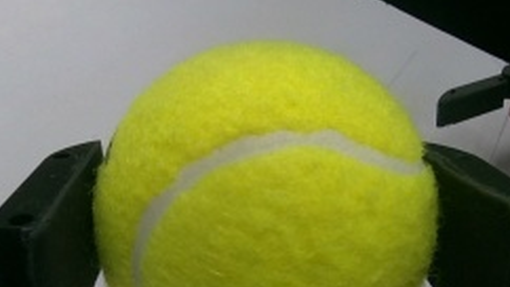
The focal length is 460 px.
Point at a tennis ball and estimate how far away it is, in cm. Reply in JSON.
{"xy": [266, 188], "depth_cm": 7.5}
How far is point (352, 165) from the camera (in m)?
0.078
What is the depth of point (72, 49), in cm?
32.1
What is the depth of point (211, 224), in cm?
7.7
